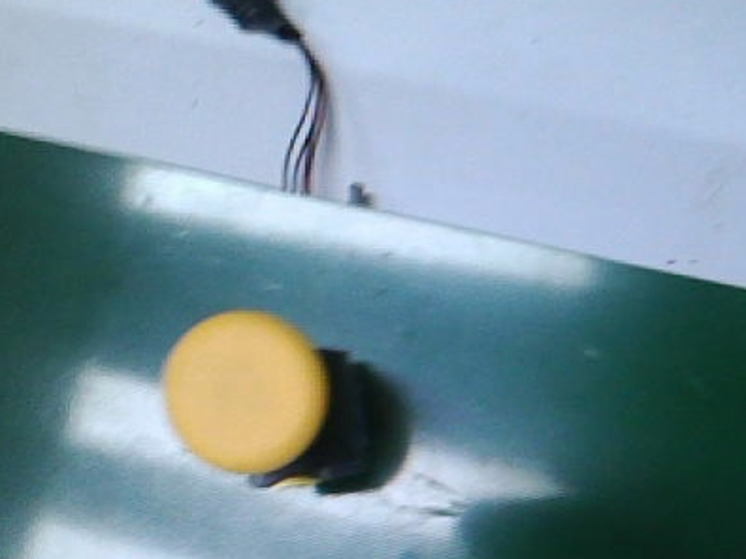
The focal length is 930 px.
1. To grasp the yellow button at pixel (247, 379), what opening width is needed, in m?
Probably around 0.035 m.
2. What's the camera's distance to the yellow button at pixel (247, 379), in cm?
Maybe 19.3 cm.
